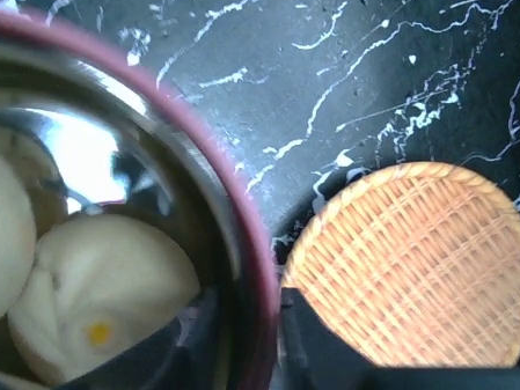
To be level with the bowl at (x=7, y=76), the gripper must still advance 3cm.
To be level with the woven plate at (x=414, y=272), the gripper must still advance 10cm.
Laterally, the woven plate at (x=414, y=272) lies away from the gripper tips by 10cm to the right.
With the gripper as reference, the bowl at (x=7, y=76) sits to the left.
